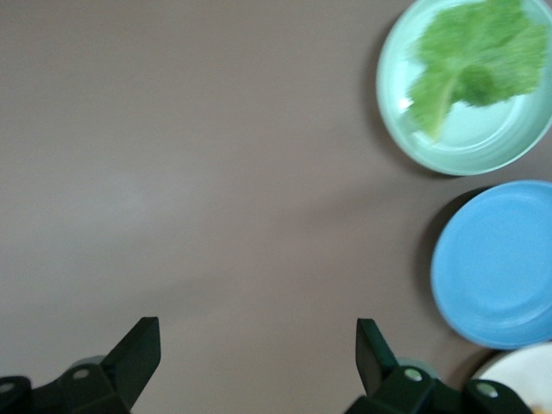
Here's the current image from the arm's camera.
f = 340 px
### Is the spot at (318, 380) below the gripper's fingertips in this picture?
Yes.

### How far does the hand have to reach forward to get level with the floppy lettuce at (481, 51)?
Approx. 202 mm.

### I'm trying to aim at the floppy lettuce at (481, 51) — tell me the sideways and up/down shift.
Right 222 mm, up 212 mm.

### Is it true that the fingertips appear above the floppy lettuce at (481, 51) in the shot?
No.

